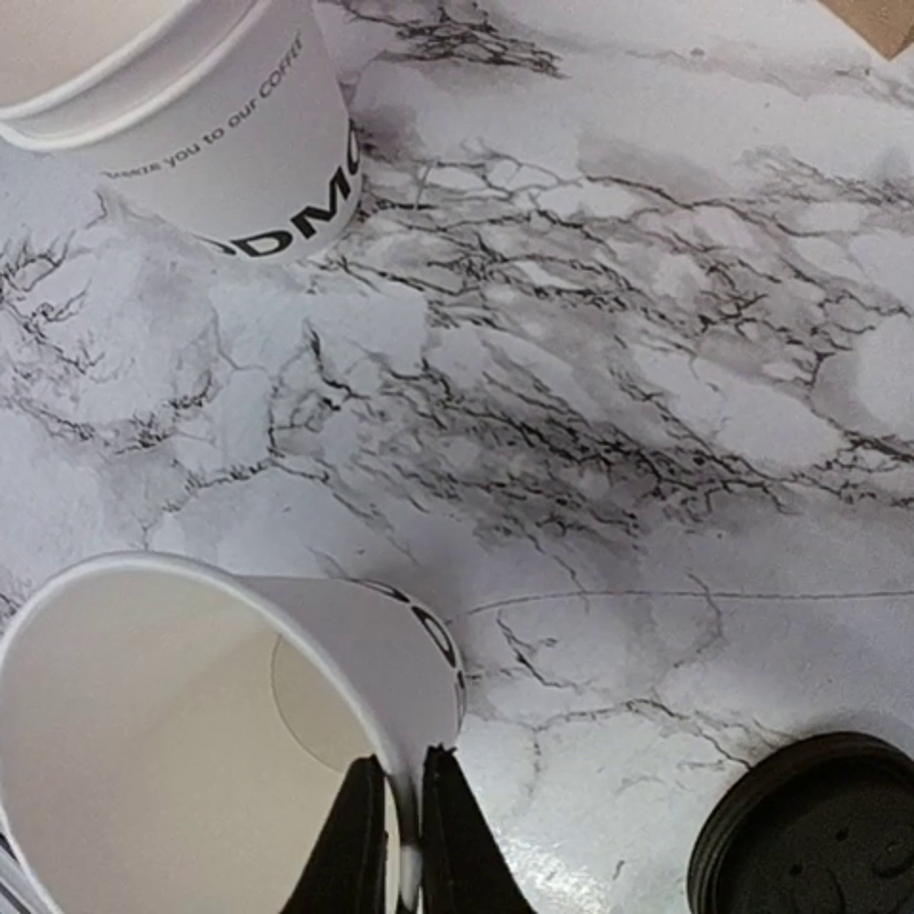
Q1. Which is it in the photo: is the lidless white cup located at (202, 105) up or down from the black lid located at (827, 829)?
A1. up

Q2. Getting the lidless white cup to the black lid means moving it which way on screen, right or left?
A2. right

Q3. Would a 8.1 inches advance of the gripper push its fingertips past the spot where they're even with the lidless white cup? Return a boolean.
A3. true

